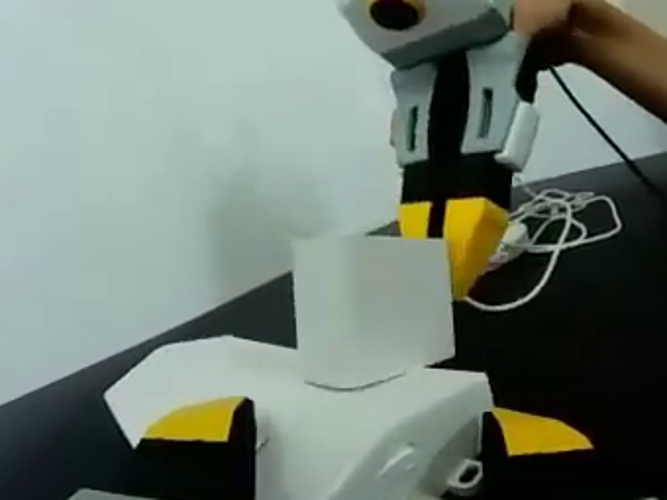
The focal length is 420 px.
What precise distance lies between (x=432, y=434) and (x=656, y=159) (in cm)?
59.4

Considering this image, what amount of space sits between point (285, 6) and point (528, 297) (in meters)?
0.689

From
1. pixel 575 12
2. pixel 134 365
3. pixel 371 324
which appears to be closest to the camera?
pixel 371 324

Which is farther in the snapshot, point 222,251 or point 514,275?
point 222,251

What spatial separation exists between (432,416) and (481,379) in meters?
0.027

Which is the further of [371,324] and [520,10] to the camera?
[520,10]

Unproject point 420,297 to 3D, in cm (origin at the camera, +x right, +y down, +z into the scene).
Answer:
(3.3, 1.8, 15.6)

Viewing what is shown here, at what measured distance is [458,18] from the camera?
0.161 m

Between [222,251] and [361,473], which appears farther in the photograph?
[222,251]

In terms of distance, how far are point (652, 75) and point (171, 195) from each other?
0.557m

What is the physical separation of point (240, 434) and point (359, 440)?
31mm

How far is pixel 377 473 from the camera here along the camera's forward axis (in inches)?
3.83

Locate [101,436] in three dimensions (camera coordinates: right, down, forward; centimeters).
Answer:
(-16.0, 12.9, 23.1)

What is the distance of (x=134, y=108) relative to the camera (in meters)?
0.509

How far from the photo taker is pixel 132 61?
50.5 cm

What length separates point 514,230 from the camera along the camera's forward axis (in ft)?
1.156

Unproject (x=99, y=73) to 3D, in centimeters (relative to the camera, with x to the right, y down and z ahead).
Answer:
(-33.3, -23.5, 47.4)

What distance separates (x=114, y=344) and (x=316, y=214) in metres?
0.388

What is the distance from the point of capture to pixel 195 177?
56.9 centimetres

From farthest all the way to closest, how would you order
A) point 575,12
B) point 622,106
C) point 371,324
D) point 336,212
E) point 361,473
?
point 336,212, point 622,106, point 575,12, point 371,324, point 361,473

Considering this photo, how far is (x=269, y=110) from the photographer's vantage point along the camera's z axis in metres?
0.652

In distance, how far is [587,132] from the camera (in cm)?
58.1

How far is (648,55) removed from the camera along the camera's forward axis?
0.608 feet
